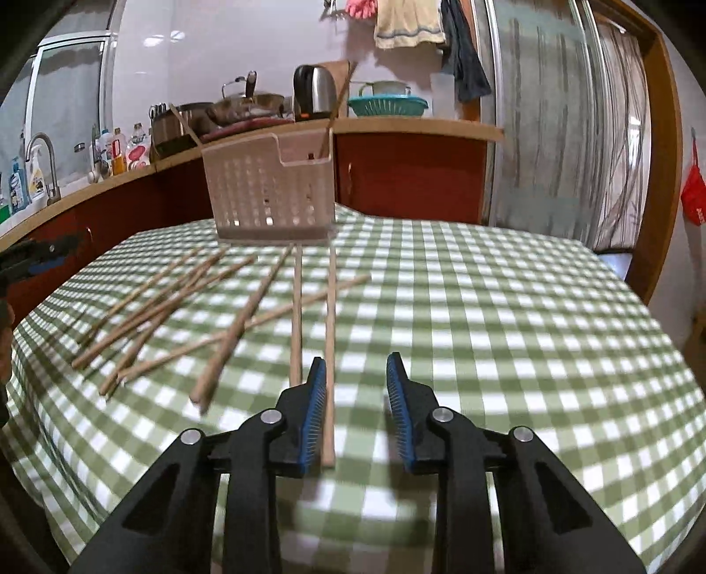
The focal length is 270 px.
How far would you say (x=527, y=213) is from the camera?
4.130 feet

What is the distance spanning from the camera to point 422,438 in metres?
0.071

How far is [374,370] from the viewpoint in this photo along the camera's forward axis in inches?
6.26

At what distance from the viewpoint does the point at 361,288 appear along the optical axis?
0.792ft

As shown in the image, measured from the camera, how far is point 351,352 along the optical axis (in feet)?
0.570

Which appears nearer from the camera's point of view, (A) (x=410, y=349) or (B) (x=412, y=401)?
(B) (x=412, y=401)

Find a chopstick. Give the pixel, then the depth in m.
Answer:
[328,309], 0.215 m

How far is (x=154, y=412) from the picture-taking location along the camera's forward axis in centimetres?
12.5

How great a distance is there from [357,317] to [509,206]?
1.469m

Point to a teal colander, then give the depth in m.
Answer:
[388,105], 0.724 m

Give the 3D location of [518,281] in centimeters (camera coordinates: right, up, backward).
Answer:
(16.8, 1.6, -24.2)

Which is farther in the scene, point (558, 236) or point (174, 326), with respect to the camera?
point (558, 236)

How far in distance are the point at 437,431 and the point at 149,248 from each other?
21.04 inches

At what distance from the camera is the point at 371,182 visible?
2.077ft

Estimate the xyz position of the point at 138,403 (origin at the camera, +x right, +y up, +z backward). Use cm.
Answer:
(-14.5, -7.1, -12.8)

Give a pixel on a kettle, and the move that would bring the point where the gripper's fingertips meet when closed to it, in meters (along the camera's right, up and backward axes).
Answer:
(314, 90), offset (-0.124, 0.673, -0.517)

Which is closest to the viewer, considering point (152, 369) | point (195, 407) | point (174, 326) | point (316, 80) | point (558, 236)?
point (195, 407)

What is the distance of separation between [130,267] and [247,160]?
0.872 feet

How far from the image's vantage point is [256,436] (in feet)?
0.220

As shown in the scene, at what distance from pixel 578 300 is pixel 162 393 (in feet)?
1.214

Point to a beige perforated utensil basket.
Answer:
(269, 189)

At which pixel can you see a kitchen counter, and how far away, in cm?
[419,126], 51.1 cm

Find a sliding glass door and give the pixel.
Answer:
[551, 110]
